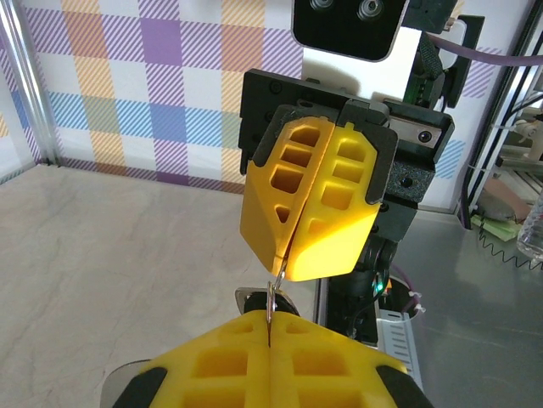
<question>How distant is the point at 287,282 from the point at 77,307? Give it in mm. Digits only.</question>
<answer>308</answer>
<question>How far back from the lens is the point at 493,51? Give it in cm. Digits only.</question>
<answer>59.4</answer>
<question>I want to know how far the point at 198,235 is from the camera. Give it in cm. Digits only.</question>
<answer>62.4</answer>
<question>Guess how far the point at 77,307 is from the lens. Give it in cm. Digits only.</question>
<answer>46.4</answer>
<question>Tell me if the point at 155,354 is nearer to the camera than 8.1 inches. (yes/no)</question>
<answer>no</answer>
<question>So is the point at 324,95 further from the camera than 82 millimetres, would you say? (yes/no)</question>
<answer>yes</answer>
